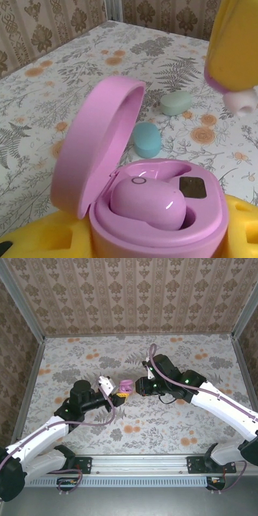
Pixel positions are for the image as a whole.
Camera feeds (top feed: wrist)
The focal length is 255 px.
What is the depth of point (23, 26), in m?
0.604
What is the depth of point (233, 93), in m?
0.097
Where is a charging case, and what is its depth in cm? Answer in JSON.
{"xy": [158, 248], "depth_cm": 5.6}
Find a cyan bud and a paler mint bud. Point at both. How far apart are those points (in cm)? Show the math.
Cyan bud: at (147, 139), depth ≈ 38.0 cm
Paler mint bud: at (176, 102), depth ≈ 44.7 cm
Offset in the image plane ≈ 7.6 cm
Depth offset = 44.7 - 38.0 = 6.7 cm
Total distance = sqrt(offset in the image plane^2 + depth offset^2) = sqrt(7.6^2 + 6.7^2) = 10.1 cm
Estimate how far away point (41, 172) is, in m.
0.365
